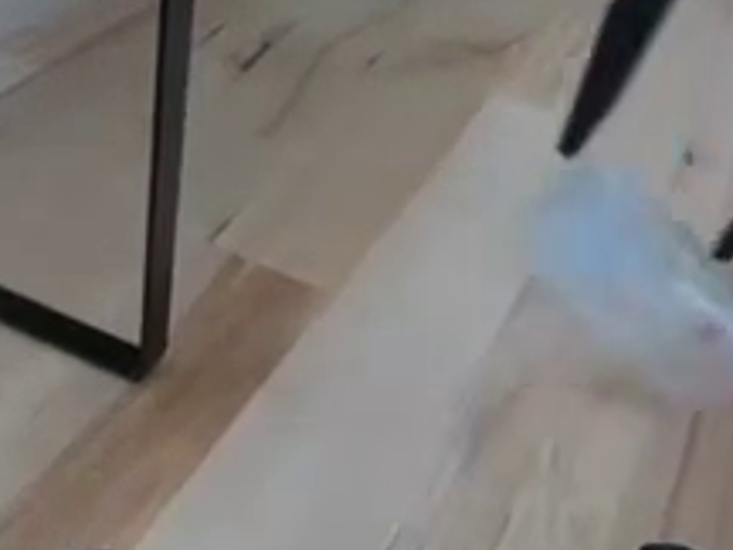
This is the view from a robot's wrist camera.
I'd like to know which is nearer the camera: the spot at pixel 137,110 or the spot at pixel 100,276.
The spot at pixel 100,276 is nearer the lens.
I'd like to know which is nearer the camera: the spot at pixel 493,351 or the spot at pixel 453,205.
The spot at pixel 493,351 is nearer the lens.
I'd like to know which is nearer the camera: the spot at pixel 558,171 or the spot at pixel 273,541.
The spot at pixel 273,541 is nearer the lens.
Judge whether the spot at pixel 144,154 lies more than 0.65 m away from the camera.
no
Say how far the spot at pixel 558,171 is from the spot at pixel 493,351. A rough figure will do.
The distance is about 0.11 m.
What is the Euclidean distance between the spot at pixel 137,110 and the spot at pixel 453,205? A rough figure will do.
Roughly 0.11 m.
Any idea how far the spot at pixel 100,276 is from the spot at pixel 144,154? A rough figure will do.
~0.06 m
